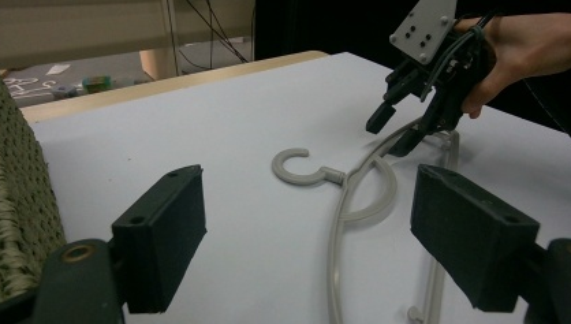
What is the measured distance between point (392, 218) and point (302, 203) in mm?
89

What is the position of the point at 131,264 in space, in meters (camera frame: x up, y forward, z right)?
(-0.024, 0.068, -0.035)

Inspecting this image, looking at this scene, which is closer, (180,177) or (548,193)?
(180,177)

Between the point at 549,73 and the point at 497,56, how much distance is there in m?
0.05

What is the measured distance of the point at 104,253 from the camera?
0.06 m

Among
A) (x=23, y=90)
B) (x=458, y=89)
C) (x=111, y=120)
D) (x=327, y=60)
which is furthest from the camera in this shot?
(x=23, y=90)

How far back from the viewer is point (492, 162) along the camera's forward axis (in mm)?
376

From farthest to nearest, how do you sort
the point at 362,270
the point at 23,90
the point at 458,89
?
1. the point at 23,90
2. the point at 458,89
3. the point at 362,270

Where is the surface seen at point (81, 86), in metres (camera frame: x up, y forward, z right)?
(0.470, 1.821, -1.276)

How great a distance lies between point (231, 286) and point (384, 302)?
0.12 metres

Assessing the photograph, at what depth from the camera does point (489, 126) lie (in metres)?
0.45

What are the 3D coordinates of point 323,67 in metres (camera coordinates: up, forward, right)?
(0.193, 0.603, 0.077)

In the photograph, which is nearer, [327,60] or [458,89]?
[458,89]

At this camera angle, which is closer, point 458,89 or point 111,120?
point 458,89

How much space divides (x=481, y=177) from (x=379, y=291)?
0.22 metres

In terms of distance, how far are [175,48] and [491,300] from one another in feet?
6.04

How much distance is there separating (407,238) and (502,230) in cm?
22.0

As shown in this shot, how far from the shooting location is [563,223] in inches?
11.83

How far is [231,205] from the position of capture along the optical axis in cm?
28.5

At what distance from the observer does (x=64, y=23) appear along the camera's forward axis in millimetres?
1315

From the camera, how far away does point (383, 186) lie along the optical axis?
1.067 feet

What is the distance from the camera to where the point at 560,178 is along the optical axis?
357mm

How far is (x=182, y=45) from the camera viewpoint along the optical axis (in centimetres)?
167.9
